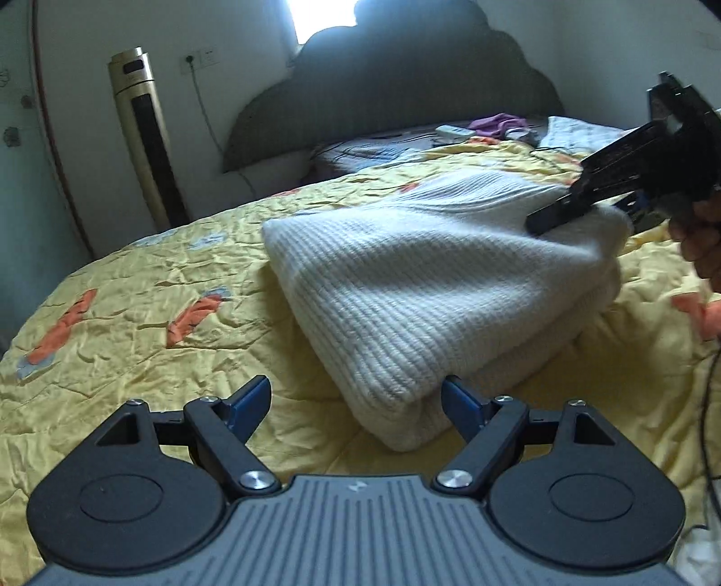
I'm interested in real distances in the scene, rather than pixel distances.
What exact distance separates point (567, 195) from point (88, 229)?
1733mm

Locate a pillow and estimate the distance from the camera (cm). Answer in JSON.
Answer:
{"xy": [580, 129], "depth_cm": 89.7}

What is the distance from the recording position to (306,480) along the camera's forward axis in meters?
0.061

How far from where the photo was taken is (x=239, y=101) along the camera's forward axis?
3.914 feet

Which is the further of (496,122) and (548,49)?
(548,49)

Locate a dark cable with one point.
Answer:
[703, 414]

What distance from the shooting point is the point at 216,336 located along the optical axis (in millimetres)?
289

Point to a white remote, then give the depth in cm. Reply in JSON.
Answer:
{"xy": [455, 132], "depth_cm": 112.7}

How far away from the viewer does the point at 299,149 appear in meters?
1.381

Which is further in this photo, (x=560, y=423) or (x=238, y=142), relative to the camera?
(x=238, y=142)

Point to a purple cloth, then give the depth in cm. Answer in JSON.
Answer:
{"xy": [495, 125], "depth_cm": 109.8}

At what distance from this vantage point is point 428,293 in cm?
16.8

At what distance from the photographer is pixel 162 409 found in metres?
0.219

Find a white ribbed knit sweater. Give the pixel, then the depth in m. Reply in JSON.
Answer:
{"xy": [406, 287], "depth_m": 0.174}

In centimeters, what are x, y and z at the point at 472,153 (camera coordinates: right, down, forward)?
(28.8, -36.0, 74.7)

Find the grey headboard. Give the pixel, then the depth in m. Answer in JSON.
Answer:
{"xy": [406, 90], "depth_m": 1.410}

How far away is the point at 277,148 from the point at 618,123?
206.3 centimetres

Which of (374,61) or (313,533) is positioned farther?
(374,61)

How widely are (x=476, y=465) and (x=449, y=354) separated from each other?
7.8cm

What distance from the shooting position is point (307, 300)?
0.192m

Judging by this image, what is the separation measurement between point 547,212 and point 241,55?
1491 mm

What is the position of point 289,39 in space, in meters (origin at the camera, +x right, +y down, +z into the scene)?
(-0.297, -1.164, 1.159)

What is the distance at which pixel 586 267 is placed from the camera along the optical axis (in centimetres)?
16.8
